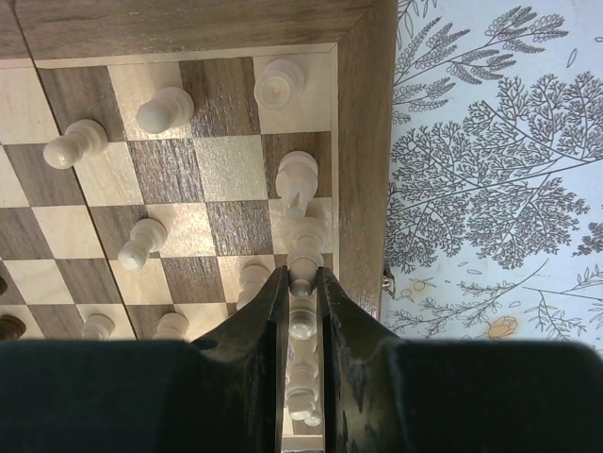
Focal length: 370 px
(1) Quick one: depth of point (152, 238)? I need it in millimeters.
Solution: about 173mm
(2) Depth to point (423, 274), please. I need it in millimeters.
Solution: about 221mm
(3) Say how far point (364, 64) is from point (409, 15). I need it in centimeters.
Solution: about 3.7cm
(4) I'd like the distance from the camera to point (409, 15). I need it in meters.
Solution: about 0.156m
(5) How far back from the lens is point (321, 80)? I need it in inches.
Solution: about 5.8in
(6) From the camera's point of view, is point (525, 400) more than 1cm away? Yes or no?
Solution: yes
